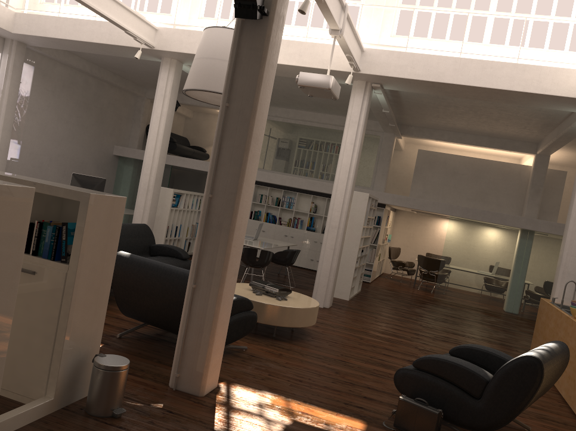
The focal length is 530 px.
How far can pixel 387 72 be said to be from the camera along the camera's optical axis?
10573 millimetres

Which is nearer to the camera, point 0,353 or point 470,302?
point 0,353

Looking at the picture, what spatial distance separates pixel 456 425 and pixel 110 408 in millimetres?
3786

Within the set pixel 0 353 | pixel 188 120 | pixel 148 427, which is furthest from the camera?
pixel 188 120

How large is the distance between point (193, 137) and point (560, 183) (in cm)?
1501

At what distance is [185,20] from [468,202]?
34.3 ft

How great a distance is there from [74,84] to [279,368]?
1359 cm

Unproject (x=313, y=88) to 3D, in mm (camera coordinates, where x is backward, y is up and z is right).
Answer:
(-8455, 2024, 405)

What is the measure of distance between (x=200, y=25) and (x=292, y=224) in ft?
24.2

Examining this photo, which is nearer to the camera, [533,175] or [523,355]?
[523,355]

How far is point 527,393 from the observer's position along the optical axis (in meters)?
5.05

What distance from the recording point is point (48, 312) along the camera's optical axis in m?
4.56

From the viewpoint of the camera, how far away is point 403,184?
21273 mm

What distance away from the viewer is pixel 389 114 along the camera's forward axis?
14.0m

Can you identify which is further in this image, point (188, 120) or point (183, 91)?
point (188, 120)

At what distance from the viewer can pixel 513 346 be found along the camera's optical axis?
11.2 meters

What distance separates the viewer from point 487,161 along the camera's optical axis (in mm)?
17224

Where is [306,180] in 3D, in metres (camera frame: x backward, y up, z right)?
(-17.39, 1.15, 0.60)

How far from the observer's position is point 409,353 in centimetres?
888

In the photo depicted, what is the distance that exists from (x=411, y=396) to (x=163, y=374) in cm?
275

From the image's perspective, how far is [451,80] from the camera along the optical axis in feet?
33.6

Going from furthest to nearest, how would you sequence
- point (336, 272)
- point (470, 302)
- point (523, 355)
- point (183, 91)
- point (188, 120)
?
point (188, 120), point (470, 302), point (336, 272), point (183, 91), point (523, 355)

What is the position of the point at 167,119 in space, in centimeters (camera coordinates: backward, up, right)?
(-1286, 234, -293)
